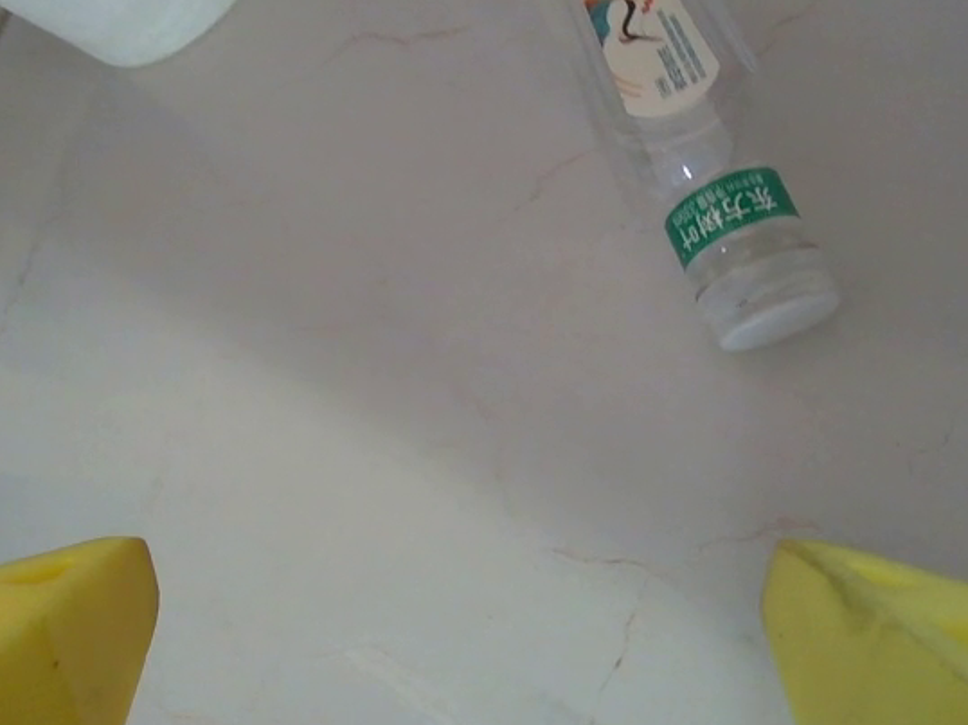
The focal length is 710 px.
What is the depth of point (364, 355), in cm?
33.4
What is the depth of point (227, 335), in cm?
38.0
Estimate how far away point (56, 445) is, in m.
0.426
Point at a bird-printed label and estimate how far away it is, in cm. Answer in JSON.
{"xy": [663, 63], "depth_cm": 23.4}
